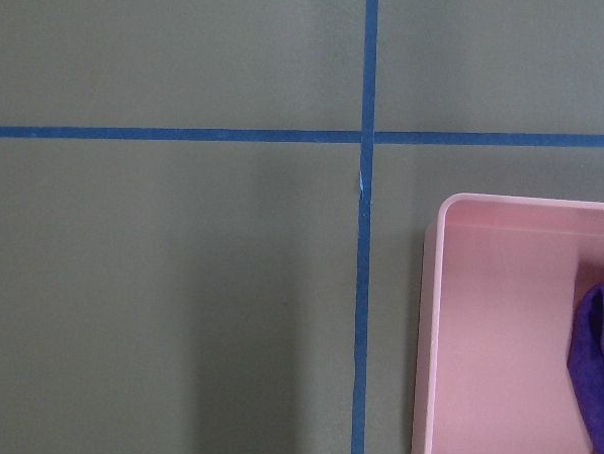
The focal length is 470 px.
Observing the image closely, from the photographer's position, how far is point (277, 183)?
1.286 ft

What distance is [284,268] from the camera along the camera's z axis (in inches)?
15.28

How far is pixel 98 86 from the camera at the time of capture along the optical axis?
41.1 centimetres

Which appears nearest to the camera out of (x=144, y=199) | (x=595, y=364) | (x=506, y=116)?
(x=595, y=364)

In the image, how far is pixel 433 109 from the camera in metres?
0.382

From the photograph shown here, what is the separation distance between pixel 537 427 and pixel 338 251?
20.5 centimetres

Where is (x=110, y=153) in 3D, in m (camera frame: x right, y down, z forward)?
(-0.165, -0.063, 0.407)

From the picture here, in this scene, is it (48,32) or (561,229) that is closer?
(561,229)

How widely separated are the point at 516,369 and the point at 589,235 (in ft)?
0.391

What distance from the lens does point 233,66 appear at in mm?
400

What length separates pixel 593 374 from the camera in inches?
13.49

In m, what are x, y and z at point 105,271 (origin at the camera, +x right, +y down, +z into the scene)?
(-0.167, 0.037, 0.403)

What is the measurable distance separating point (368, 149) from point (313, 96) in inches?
2.55

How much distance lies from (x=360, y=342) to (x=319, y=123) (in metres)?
0.183

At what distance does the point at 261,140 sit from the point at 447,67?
16.6 cm

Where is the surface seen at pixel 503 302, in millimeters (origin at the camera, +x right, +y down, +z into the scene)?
(159, 60, 367)

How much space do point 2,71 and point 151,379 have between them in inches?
11.90

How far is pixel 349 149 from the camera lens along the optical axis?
38.7cm

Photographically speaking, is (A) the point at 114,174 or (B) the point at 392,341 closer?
(B) the point at 392,341

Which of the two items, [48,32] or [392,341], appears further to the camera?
[48,32]

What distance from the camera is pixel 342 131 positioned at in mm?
389

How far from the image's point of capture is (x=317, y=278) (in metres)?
0.385

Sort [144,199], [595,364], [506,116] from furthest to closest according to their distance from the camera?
1. [144,199]
2. [506,116]
3. [595,364]
